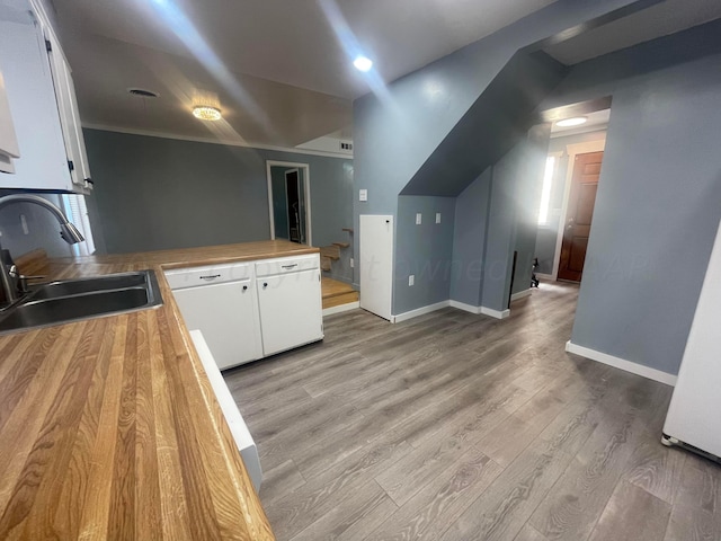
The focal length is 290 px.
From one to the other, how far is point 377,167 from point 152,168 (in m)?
3.63

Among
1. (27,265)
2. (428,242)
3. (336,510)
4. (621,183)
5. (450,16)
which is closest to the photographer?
(336,510)

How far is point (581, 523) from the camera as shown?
115cm

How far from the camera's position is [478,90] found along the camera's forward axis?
2062 millimetres

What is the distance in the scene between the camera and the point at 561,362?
7.54 feet

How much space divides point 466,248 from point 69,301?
3.27 metres

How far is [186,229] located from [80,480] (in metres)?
5.07

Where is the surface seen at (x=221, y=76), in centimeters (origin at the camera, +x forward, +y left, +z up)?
(256, 123, 172)

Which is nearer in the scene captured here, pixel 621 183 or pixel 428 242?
pixel 621 183

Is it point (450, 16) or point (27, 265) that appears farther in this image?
point (450, 16)

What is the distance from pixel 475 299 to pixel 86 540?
3.43 metres

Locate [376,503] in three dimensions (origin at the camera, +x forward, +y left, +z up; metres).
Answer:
(1.23, -0.07, -0.99)

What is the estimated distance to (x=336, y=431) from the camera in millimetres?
1617

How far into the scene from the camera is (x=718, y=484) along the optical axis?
1.31m

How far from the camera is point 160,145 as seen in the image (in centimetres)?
439

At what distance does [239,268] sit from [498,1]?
7.41 ft

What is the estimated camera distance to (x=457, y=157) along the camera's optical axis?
8.63ft

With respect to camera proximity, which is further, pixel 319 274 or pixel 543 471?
pixel 319 274

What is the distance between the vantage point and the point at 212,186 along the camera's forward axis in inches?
192

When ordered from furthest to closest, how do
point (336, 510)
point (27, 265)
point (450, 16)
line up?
point (450, 16) → point (27, 265) → point (336, 510)

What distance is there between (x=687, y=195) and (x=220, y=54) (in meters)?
3.32

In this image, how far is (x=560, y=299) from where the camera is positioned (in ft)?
12.6

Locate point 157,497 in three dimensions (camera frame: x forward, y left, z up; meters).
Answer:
(0.40, 0.28, -0.32)
